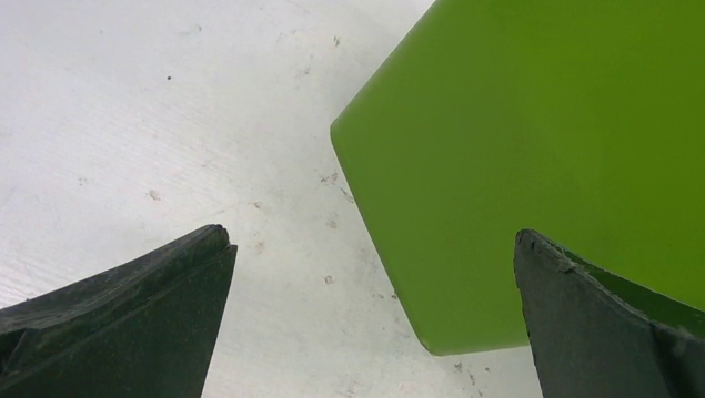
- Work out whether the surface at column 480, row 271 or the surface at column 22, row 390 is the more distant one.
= surface at column 480, row 271
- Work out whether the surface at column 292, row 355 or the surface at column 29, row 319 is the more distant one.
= surface at column 292, row 355
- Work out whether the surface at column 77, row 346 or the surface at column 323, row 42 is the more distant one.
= surface at column 323, row 42
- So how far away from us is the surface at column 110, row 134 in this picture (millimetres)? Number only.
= 328
